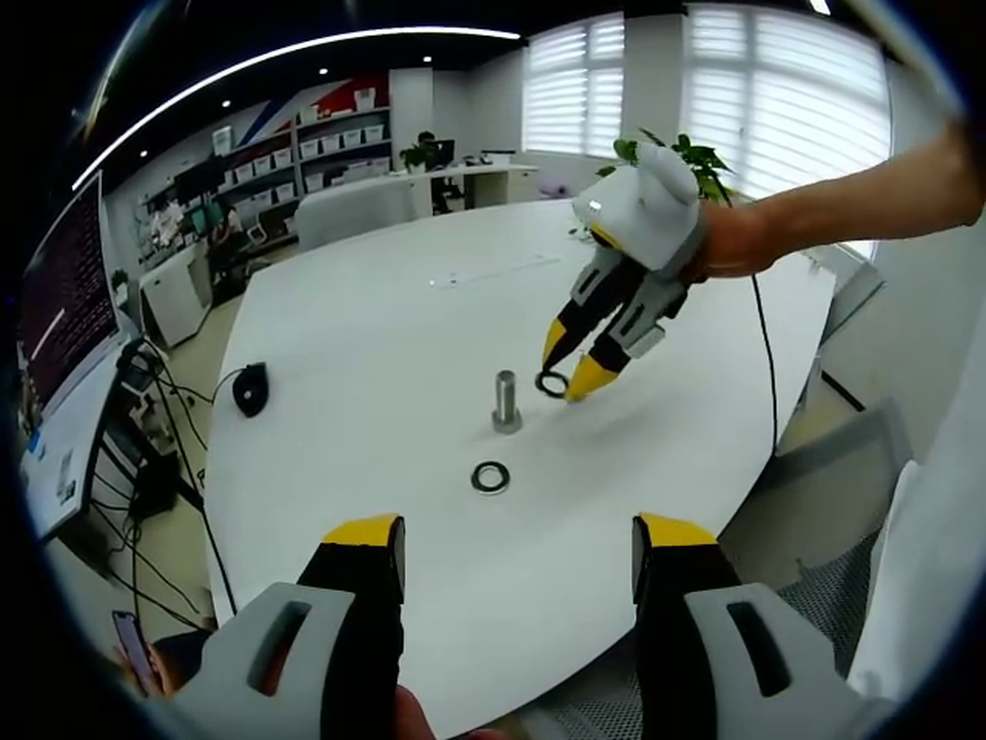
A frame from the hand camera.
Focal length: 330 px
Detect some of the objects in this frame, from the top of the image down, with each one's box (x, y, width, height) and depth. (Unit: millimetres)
1. green potted plant: [596, 128, 134, 74]; 674 mm
2. black monitor: [430, 140, 24, 28]; 3112 mm
3. green potted plant: [399, 145, 29, 28]; 2720 mm
4. white cabinet: [507, 171, 32, 33]; 2999 mm
5. white cabinet: [408, 179, 25, 40]; 2504 mm
6. black computer mouse: [233, 362, 37, 56]; 351 mm
7. silver metal bolt: [491, 370, 31, 65]; 332 mm

